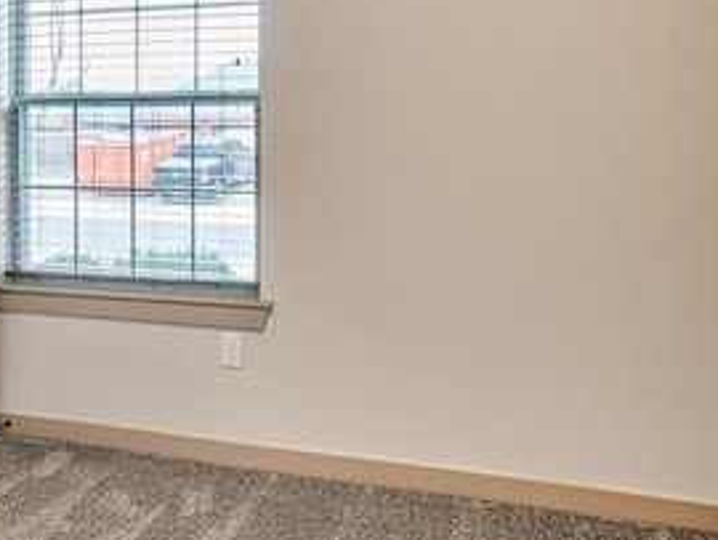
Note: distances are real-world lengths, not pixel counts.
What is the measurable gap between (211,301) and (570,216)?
4.08ft

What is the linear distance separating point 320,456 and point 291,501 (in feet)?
0.86

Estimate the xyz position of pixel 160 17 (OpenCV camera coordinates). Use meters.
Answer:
(-0.74, -0.95, 3.00)

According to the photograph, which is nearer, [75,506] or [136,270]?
[75,506]

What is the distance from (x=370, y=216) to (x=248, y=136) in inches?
20.9

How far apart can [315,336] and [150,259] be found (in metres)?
0.70

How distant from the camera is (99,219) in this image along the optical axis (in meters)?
3.17

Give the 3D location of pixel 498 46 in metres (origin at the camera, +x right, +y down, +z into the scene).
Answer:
(0.44, -0.74, 2.82)

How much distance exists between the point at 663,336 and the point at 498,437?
0.60m

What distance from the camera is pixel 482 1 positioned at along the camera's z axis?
2.80m

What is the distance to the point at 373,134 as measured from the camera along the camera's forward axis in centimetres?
291

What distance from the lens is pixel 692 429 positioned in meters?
2.91

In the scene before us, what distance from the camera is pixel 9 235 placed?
3.26 m

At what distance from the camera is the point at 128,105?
10.1 ft

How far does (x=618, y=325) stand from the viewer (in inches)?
114

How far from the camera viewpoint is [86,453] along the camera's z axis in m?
3.13

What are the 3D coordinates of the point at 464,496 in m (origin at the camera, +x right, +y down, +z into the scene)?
(0.31, 0.72, 3.01)

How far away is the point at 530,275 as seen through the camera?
9.54ft

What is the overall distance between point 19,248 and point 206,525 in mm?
1392
